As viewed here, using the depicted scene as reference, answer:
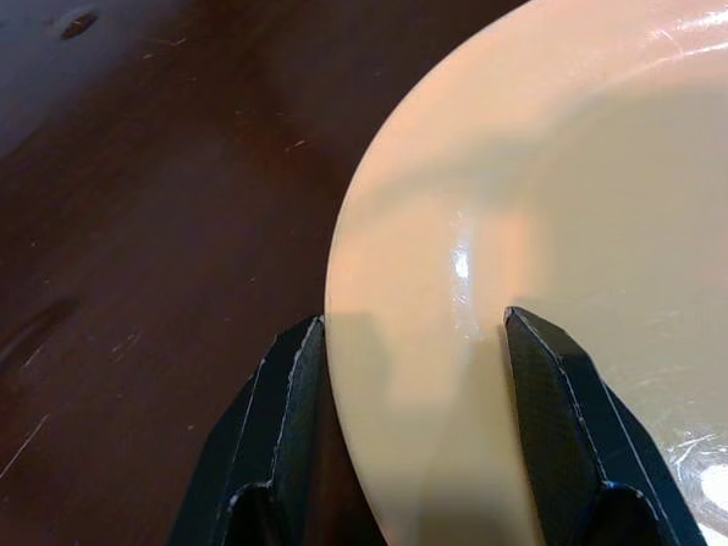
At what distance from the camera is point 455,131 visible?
0.130 meters

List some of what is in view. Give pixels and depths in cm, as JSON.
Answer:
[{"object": "plate", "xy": [566, 193], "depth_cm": 12.8}]

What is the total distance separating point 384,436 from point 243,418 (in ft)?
0.109

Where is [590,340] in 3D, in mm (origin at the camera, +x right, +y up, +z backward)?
(50, -15, -107)

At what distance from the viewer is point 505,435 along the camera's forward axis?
9.4 cm

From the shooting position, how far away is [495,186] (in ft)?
0.426

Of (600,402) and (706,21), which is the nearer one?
(600,402)

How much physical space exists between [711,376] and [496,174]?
0.222 feet

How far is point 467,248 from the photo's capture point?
121 millimetres

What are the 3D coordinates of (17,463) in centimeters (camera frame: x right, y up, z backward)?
(-9.3, -5.1, -13.5)

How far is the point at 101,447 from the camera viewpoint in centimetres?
13.2

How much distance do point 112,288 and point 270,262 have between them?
0.178ft

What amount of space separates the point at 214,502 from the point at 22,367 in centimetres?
11.8

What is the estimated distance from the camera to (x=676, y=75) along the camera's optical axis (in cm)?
12.1

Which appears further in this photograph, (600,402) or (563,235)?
(563,235)

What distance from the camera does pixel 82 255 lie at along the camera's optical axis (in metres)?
0.169

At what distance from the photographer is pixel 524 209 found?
0.421 ft
